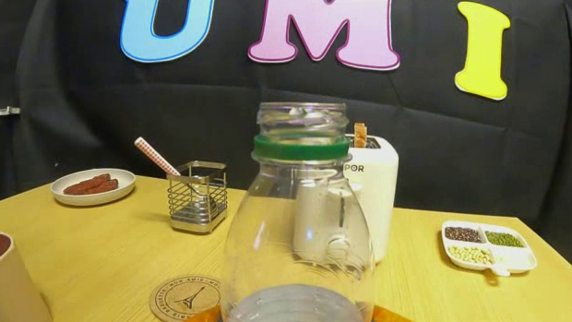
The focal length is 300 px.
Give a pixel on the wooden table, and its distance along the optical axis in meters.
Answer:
[531, 319], 0.212 meters

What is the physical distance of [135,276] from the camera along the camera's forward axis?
1.007 ft

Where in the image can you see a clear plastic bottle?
(298,247)

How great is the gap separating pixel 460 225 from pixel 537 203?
418 mm

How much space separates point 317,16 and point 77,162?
87.6 centimetres

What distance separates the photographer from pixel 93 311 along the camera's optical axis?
22.8 centimetres

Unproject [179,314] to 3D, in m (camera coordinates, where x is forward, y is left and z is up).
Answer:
(0.253, 0.110, -0.173)

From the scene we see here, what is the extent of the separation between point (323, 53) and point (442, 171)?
41.0 centimetres

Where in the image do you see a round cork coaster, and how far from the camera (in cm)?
(184,298), 28.1 cm

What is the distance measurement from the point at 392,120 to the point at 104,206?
64.5cm

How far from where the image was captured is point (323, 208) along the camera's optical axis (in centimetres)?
9.6

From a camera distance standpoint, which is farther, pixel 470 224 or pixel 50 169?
pixel 50 169

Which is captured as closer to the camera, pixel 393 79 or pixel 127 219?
pixel 127 219

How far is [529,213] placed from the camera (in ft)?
2.05

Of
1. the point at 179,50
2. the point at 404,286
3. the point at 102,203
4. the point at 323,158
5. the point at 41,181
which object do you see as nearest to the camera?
the point at 323,158

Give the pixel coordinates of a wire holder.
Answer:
(196,197)

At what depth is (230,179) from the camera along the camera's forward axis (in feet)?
2.38

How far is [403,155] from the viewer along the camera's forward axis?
647mm

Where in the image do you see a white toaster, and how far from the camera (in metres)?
(375, 191), 0.339 metres

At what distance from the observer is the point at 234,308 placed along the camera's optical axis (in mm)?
99

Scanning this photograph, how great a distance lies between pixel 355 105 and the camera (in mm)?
640

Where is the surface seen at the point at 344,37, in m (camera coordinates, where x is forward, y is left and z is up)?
(0.616, -0.127, 0.319)
